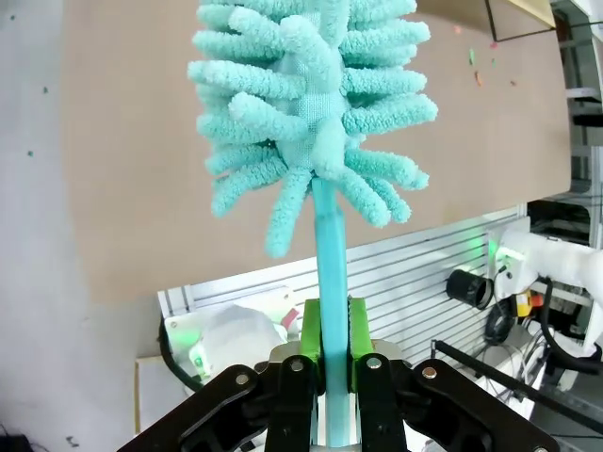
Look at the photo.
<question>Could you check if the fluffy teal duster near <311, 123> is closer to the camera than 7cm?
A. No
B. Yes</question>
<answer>A</answer>
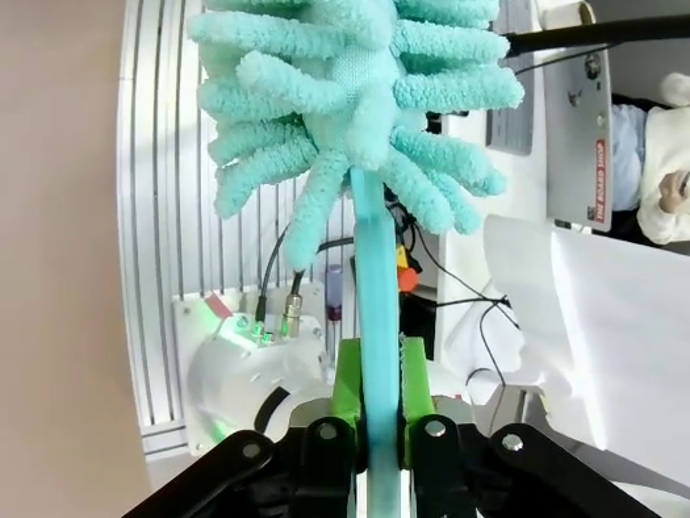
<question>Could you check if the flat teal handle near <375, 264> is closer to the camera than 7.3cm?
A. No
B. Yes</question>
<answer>A</answer>
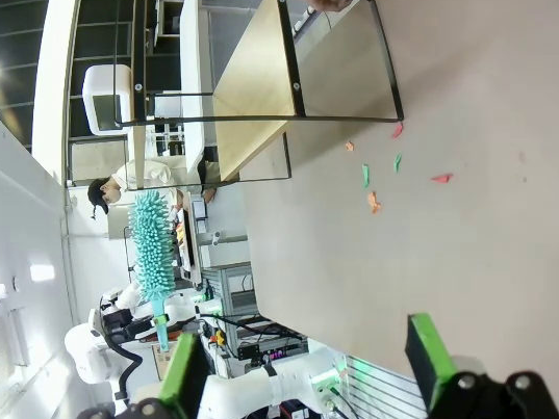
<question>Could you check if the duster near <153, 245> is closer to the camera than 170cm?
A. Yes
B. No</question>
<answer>A</answer>
